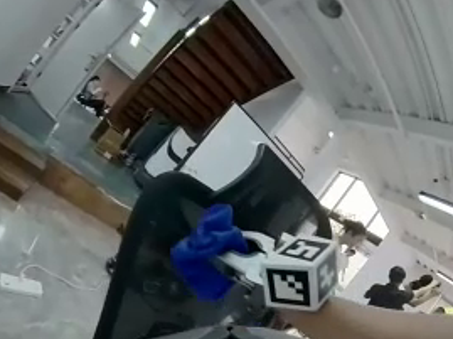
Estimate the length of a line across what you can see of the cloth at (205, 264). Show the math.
Physical size ≈ 12.2 cm
Opposite edges: (187, 286), (236, 228)
Size in the image = √((236 - 187)² + (286 - 228)²) = 76 px
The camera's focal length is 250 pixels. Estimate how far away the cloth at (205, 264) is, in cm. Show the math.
Depth = focal length · physical size / size in the image = 250 · 12.2 / 76 = 40.1 cm
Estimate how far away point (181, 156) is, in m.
3.373
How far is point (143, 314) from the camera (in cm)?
44.1
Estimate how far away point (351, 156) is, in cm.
351.7
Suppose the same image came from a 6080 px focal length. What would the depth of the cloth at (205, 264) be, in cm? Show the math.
Depth = focal length · physical size / size in the image = 6080 · 12.2 / 76 = 976.0 cm
